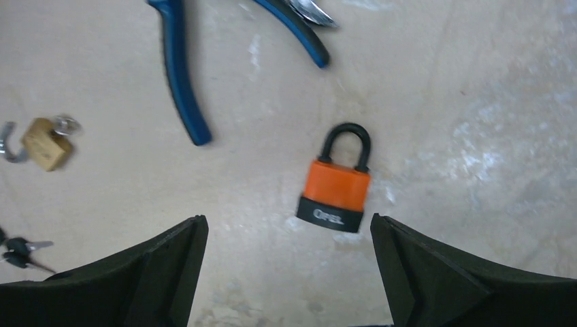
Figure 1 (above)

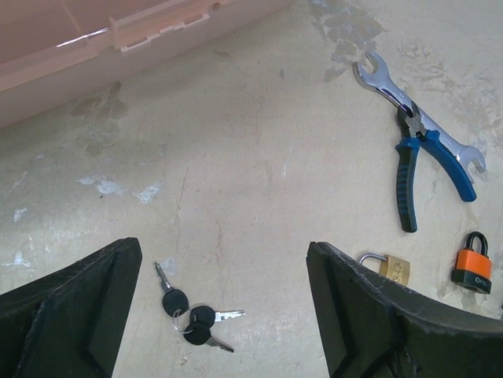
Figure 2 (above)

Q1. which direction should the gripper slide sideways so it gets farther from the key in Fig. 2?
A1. Right

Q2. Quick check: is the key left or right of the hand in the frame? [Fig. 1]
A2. Left

